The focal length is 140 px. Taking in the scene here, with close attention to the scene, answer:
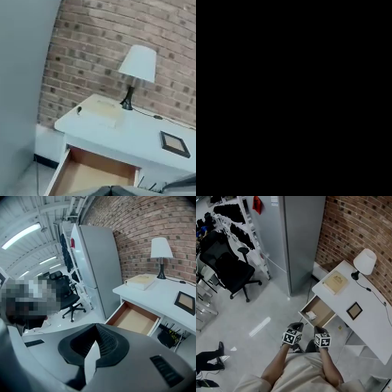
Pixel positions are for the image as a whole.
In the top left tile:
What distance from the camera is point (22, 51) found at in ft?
2.257

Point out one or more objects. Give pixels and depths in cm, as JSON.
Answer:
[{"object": "drawer", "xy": [86, 173], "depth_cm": 55.7}]

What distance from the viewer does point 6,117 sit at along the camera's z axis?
688 millimetres

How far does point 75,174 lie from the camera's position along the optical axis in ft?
1.780

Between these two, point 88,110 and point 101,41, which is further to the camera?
point 101,41

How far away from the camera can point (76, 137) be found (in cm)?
48.8

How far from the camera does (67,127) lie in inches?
17.24

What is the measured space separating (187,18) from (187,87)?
0.475 metres

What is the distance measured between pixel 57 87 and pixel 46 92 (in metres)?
0.107

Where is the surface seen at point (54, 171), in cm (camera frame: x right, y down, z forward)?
(-39.8, 63.5, 113.1)

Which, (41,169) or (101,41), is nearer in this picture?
(101,41)

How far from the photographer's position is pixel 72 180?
0.519 metres

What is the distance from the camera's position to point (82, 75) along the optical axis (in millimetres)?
1012

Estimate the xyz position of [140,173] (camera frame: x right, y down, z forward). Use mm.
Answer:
(163, 287, 477)

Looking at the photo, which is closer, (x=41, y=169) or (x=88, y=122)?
(x=88, y=122)

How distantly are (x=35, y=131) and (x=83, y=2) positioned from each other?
102.7cm

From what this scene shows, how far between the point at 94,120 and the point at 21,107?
1.761 feet

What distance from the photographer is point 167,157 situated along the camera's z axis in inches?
16.50
